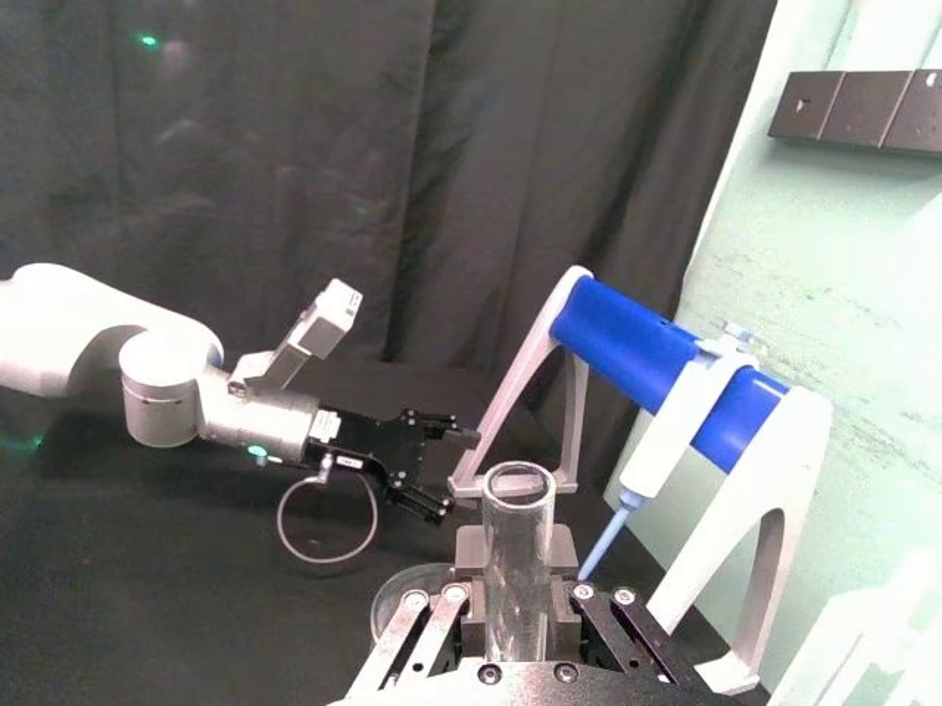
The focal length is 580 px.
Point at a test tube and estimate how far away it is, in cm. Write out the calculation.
Position in the image: (518, 486)
Endpoints: (484, 561), (548, 561)
Size in the image = 548 − 484 = 64 px
Real size ≈ 1.7 cm
Depth = focal length × real size ÷ size in the image = 580 × 1.7 ÷ 64 = 15.4 cm
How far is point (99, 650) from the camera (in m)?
0.398
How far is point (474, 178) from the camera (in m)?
0.892
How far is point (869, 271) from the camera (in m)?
0.735
